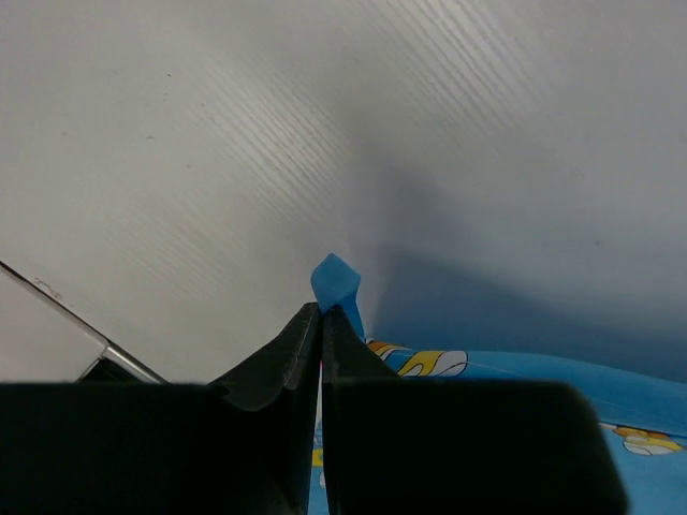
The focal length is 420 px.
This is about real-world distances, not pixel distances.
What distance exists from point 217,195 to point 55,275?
12.5cm

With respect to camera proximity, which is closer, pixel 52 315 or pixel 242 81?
pixel 242 81

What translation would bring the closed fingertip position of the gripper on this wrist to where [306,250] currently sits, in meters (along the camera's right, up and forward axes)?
(-0.013, 0.025, 0.090)

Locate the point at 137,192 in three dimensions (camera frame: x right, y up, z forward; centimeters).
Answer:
(-11.2, 4.0, 23.2)

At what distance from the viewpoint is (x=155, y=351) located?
0.283 meters

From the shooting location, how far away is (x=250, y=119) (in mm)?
210

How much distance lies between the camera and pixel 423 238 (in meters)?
0.230

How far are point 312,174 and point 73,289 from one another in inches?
6.87

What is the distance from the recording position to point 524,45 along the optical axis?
18.5 cm

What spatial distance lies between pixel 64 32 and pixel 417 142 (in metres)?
0.178

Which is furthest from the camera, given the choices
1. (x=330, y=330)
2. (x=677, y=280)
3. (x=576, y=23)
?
(x=677, y=280)

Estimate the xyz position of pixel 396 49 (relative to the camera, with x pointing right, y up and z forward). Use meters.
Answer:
(0.026, 0.098, 0.190)

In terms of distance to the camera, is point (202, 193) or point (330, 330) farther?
point (202, 193)

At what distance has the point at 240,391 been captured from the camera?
0.237 feet

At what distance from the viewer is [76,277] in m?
0.261

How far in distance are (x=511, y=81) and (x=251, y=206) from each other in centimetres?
14.3

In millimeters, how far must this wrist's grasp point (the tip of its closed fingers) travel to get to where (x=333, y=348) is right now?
50

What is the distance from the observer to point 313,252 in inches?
9.42

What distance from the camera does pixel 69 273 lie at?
260 millimetres

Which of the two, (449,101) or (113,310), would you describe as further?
(113,310)

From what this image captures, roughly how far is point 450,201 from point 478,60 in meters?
0.067

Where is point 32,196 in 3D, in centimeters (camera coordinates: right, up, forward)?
(-17.6, 3.9, 23.9)

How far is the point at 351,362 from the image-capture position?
0.091 meters

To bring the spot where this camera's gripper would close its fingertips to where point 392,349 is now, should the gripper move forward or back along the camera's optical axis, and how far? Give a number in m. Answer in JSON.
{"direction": "forward", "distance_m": 0.071}

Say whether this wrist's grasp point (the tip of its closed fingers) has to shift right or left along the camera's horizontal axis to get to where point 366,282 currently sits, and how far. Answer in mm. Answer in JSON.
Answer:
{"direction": "right", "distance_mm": 21}

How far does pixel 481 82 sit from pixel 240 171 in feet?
0.414

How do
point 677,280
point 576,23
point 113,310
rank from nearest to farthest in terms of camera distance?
point 576,23
point 677,280
point 113,310
